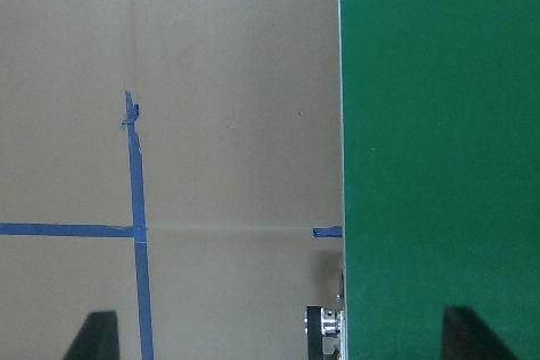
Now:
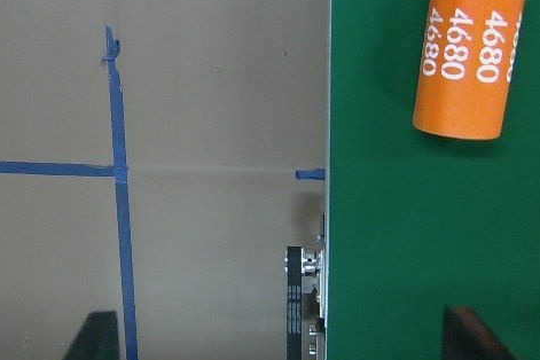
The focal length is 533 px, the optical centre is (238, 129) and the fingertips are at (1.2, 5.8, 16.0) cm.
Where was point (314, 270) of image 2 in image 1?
[335, 330]
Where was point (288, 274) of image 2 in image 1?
[308, 335]
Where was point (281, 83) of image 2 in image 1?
[296, 142]
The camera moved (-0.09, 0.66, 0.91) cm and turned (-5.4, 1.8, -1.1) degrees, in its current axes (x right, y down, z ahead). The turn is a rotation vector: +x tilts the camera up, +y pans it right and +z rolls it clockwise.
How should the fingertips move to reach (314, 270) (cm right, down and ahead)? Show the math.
Same point in image 1: (335, 330)
Lens distortion: small
Without the rotation = (335, 330) rotated by (5.4, -1.8, 1.1) degrees = (312, 275)
Disparity in y = 275 − 270 = 5 px, too small to triangulate
Depth ≈ 36.2 cm
Right of the camera = (x − centre x) × depth / focal length = (314 − 238) × 36.2 / 533 = 5.2 cm
Down from the camera = (y − centre y) × depth / focal length = (270 − 129) × 36.2 / 533 = 9.6 cm
From the fingertips = (right, down, depth) − fingertips = (5.2, 9.6, 36.2) − (1.2, 5.8, 16.0) = (4.0, 3.8, 20.2) cm
Between the fingers? no
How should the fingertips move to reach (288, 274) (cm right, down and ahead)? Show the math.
Same point in image 1: (308, 335)
Lens distortion: small
Without the rotation = (308, 335) rotated by (5.4, -1.8, 1.1) degrees = (286, 280)
Disparity in y = 280 − 274 = 6 px, too small to triangulate
Depth ≈ 37.2 cm
Right of the camera = (x − centre x) × depth / focal length = (288 − 238) × 37.2 / 533 = 3.5 cm
Down from the camera = (y − centre y) × depth / focal length = (274 − 129) × 37.2 / 533 = 10.1 cm
From the fingertips = (right, down, depth) − fingertips = (3.5, 10.1, 37.2) − (1.2, 5.8, 16.0) = (2.3, 4.3, 21.2) cm
Between the fingers? no
